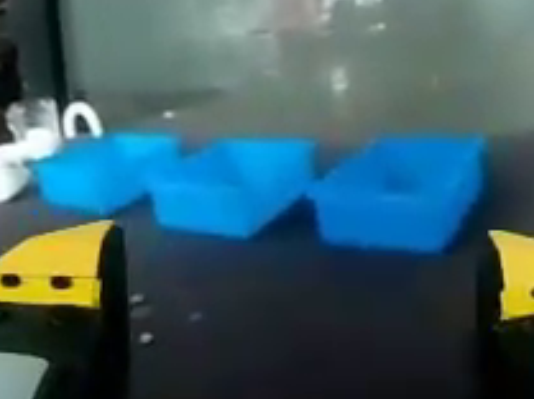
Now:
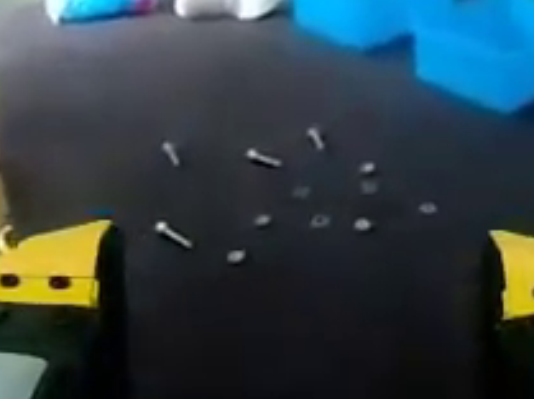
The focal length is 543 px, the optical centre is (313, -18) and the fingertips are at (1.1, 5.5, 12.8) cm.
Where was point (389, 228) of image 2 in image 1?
[169, 336]
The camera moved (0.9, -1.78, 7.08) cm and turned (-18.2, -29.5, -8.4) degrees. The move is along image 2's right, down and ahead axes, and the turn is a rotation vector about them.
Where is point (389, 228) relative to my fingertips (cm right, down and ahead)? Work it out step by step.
In image 1: (169, 336)
Lens distortion: too large to triangulate
Depth ≈ 28.3 cm
Right of the camera ≈ 4.3 cm
Down from the camera ≈ 13.9 cm
From the fingertips = (right, down, depth) − fingertips = (4.3, 13.9, 28.3) − (1.1, 5.5, 12.8) = (3.2, 8.4, 15.5) cm
Between the fingers? no
